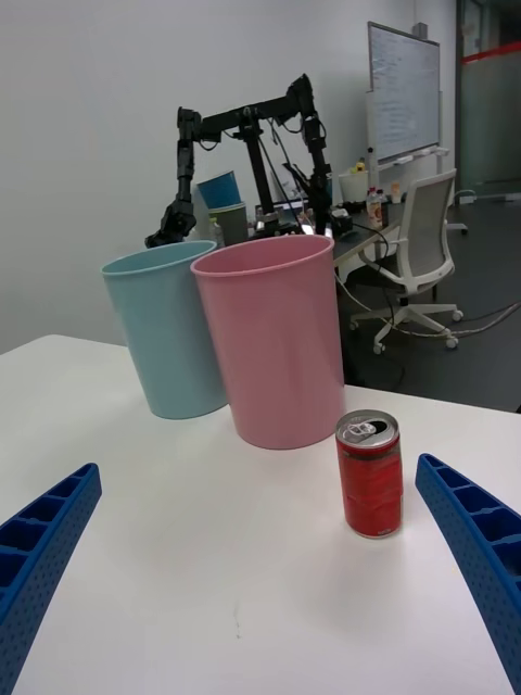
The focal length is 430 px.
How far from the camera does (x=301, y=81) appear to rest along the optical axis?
0.99m

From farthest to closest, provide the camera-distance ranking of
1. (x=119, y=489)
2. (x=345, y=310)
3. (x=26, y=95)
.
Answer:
1. (x=345, y=310)
2. (x=26, y=95)
3. (x=119, y=489)

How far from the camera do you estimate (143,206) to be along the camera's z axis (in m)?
1.93

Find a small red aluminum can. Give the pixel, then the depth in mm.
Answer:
(370, 475), 340 mm

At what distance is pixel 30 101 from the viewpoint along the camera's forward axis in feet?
4.91

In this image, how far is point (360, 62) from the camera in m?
3.47

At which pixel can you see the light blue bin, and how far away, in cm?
(165,327), 55.0 cm

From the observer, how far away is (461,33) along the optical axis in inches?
221.50

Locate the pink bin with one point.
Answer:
[277, 338]

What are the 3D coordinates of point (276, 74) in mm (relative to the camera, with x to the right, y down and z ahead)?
(120, -1699, 2588)

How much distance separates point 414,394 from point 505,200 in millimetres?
5285

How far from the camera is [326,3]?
2958mm

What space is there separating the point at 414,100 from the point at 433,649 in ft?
14.15

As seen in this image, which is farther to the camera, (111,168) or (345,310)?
(345,310)

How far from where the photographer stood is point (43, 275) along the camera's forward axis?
5.246 ft

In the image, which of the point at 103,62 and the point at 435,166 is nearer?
the point at 103,62

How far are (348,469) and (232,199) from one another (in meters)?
1.94

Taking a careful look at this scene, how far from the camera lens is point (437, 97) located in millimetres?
4193

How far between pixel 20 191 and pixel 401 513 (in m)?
1.65

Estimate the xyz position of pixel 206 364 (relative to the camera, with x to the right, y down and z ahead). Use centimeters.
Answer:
(-6.8, 1.9, 58.7)
